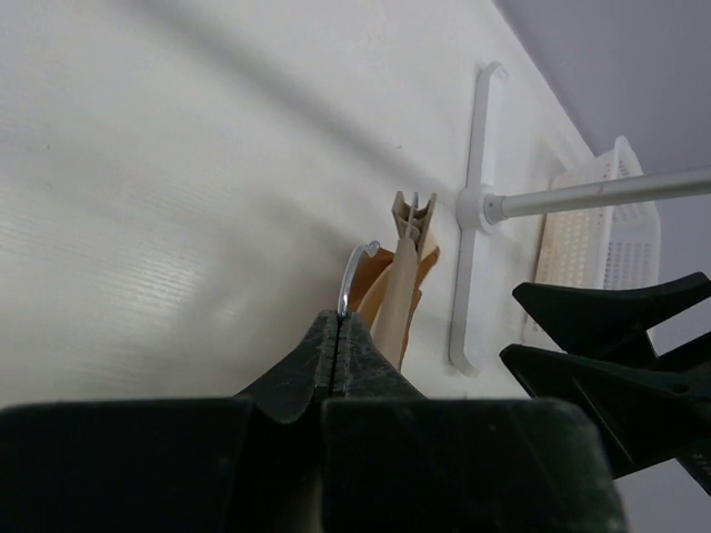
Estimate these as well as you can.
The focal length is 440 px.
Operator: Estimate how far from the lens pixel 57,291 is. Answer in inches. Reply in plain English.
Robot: In this image, the depth of pixel 57,291 is roughly 8.8 inches.
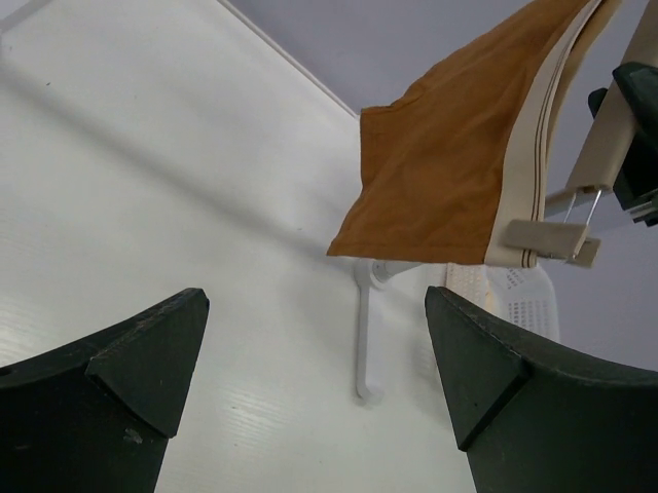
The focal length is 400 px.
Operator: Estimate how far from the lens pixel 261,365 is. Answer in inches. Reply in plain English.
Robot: In this image, the depth of pixel 261,365 is roughly 17.6 inches.
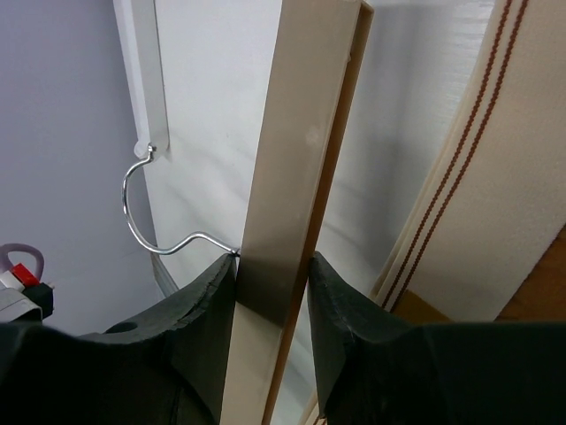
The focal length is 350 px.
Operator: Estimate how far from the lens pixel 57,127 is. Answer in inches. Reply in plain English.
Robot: In this image, the depth of pixel 57,127 is roughly 17.9 inches.
